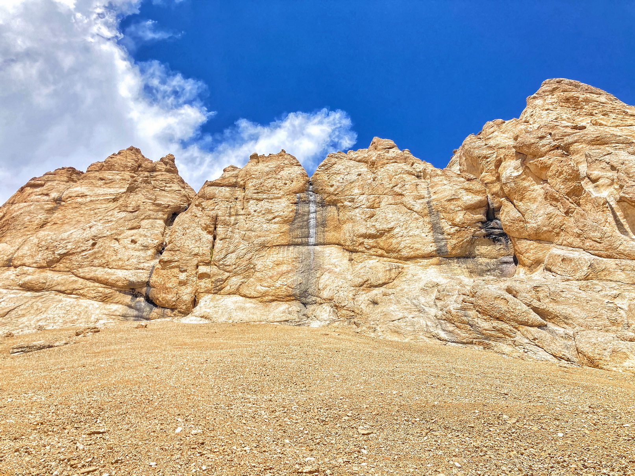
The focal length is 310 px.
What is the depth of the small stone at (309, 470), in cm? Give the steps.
Endpoints: (297, 470), (319, 470)
Actual span ≈ 28.8 cm
Apparent span = 319 - 297 = 22 px
Depth = focal length * actual span / apparent span = 310 * 28.8 / 22 = 405.8 cm
